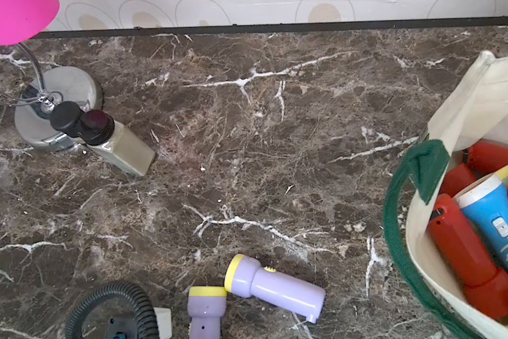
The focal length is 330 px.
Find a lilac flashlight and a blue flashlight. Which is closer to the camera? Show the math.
Lilac flashlight: at (252, 279), depth ≈ 38.8 cm
Blue flashlight: at (484, 205), depth ≈ 32.0 cm
Depths: 32.0 < 38.8
Answer: blue flashlight
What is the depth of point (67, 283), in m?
0.46
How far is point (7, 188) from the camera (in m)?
0.52
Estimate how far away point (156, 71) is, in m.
0.56
